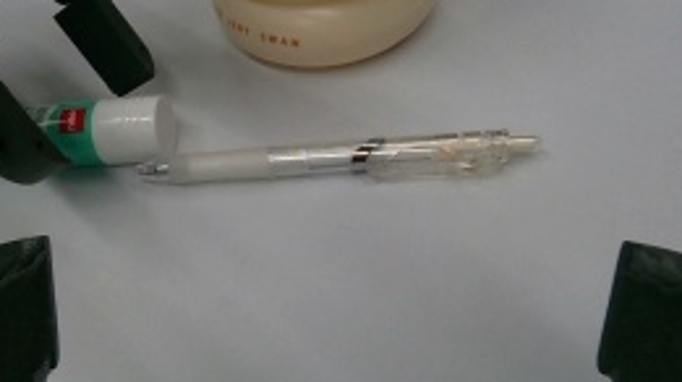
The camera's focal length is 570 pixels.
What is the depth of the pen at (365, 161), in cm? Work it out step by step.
Actual span: about 14.0 cm
Opposite edges: (148, 179), (533, 148)
Span in the image = sqrt((533 - 148)^2 + (179 - 148)^2) = 386 px
Depth = focal length * actual span / span in the image = 570 * 14.0 / 386 = 20.7 cm
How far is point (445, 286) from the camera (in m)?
0.173
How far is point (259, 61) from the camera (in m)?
0.257
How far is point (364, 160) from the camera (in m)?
0.202
